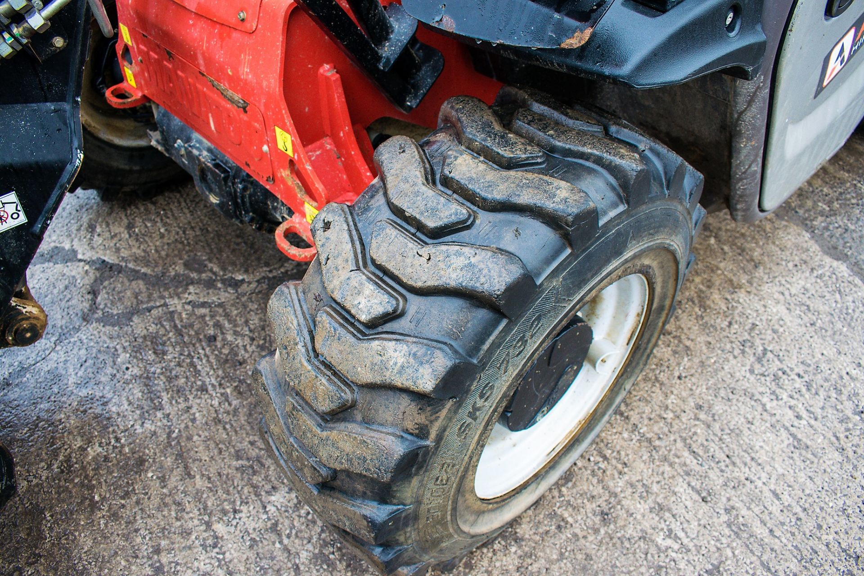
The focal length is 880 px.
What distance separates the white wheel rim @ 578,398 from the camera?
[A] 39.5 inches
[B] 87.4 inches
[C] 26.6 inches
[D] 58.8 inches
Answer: [D] 58.8 inches
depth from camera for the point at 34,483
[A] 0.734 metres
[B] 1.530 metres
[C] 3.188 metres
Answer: [B] 1.530 metres
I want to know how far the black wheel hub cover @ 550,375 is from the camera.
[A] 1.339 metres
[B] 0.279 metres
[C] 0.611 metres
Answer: [A] 1.339 metres
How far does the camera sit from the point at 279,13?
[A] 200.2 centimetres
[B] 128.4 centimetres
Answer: [B] 128.4 centimetres
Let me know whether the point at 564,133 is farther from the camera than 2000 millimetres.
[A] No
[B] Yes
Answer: [A] No
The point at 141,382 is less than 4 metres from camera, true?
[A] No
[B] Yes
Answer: [B] Yes
